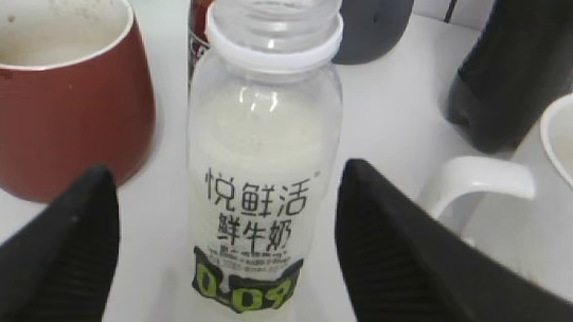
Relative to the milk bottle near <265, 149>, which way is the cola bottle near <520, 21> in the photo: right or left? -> right
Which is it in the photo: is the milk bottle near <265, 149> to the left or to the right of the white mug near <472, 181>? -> left
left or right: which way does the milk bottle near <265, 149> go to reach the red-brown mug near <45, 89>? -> left
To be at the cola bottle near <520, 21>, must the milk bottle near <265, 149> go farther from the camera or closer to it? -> farther
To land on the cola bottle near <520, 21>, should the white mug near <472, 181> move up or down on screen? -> up
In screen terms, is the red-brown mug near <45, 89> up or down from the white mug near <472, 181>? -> up
